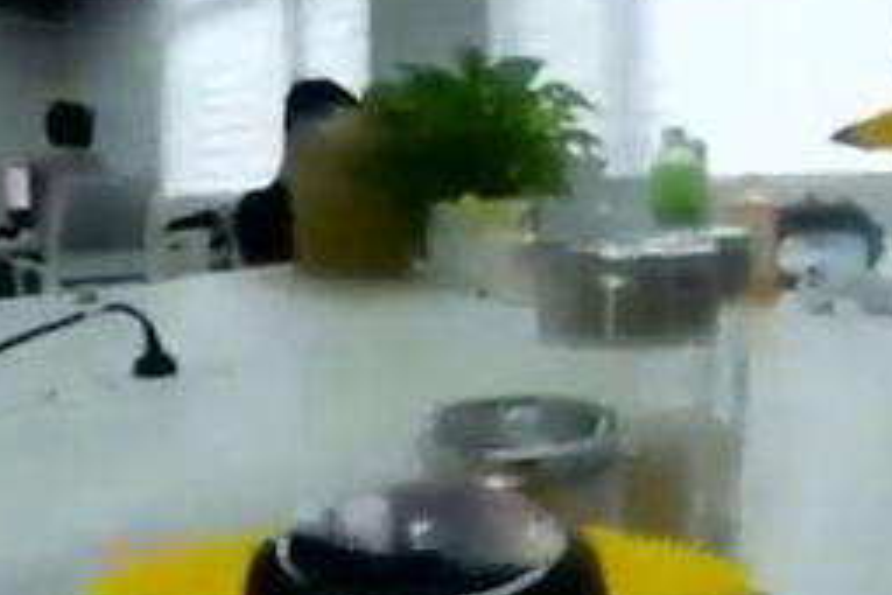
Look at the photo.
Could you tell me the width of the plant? For the plant, the width is 34.9 cm.
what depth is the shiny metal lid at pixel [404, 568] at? The scene depth at the shiny metal lid at pixel [404, 568] is 9.2 cm.
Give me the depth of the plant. The scene depth at the plant is 104.8 cm.
